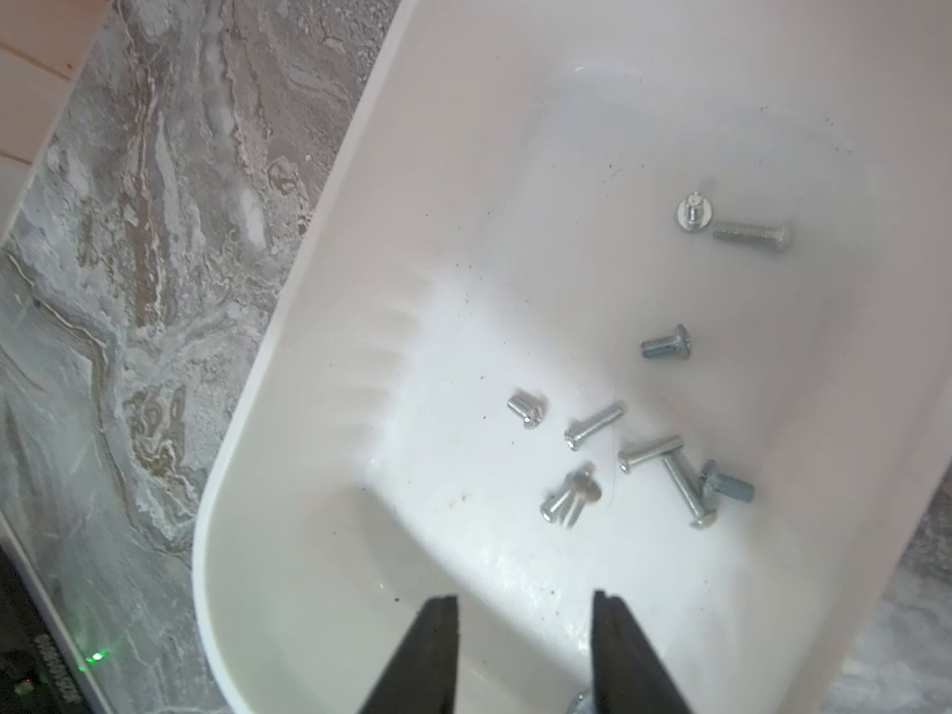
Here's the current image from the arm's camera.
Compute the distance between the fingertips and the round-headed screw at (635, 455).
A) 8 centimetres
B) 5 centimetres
A
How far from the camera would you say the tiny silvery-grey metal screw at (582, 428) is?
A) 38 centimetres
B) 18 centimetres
B
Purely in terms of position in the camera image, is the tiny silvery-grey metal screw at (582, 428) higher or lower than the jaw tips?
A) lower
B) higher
B
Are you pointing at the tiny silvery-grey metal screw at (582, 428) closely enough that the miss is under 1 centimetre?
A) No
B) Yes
A
